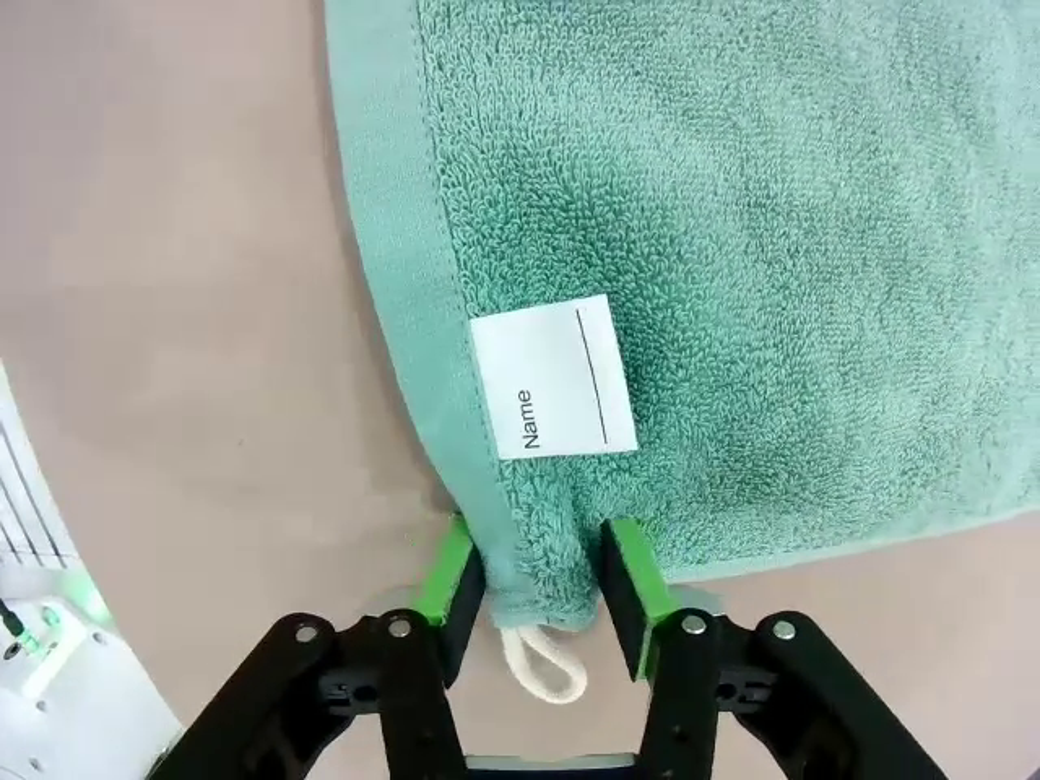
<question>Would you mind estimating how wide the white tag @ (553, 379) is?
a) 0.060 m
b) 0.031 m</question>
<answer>b)</answer>
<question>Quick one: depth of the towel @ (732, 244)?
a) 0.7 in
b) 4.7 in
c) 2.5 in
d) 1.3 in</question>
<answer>b)</answer>
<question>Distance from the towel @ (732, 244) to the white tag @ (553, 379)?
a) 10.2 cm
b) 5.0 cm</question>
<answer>b)</answer>
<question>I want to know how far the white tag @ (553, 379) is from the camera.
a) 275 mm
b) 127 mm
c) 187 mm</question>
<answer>b)</answer>
